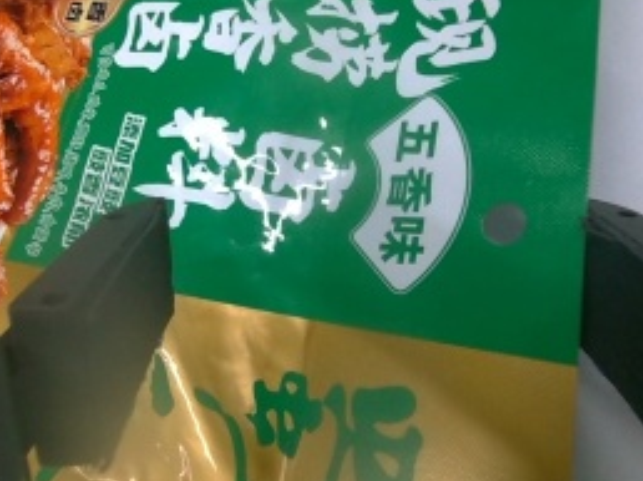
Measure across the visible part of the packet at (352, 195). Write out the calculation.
Actual size ≈ 13.1 cm
Endpoints: (28, 195), (584, 195)
Size in the image = 584 - 28 = 556 px
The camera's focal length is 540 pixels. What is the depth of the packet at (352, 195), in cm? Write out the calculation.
Depth = focal length · actual size / size in the image = 540 · 13.1 / 556 = 12.7 cm
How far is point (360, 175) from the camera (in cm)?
11.8
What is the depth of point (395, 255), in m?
0.11
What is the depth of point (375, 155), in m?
0.12
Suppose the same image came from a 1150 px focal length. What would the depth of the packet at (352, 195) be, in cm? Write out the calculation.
Depth = focal length · actual size / size in the image = 1150 · 13.1 / 556 = 27.1 cm
